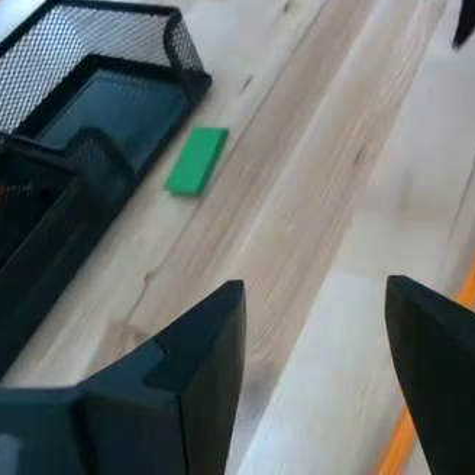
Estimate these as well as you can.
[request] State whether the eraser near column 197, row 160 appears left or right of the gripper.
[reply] Left
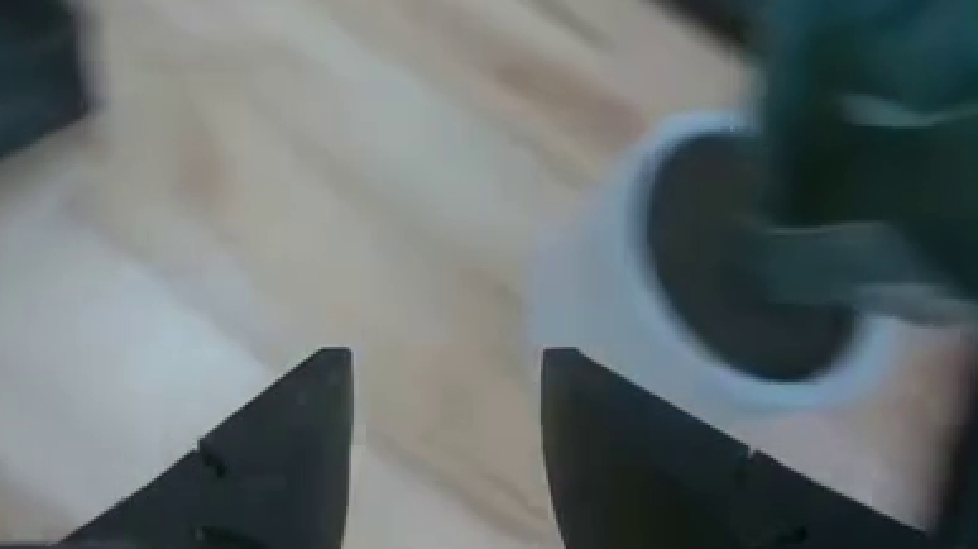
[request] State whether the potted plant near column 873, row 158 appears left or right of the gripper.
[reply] Right
